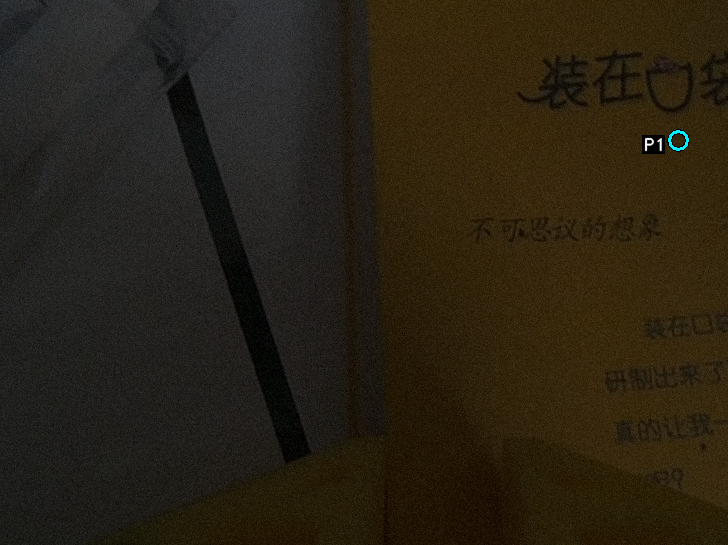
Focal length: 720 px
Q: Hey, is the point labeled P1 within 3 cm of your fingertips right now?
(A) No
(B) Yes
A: A
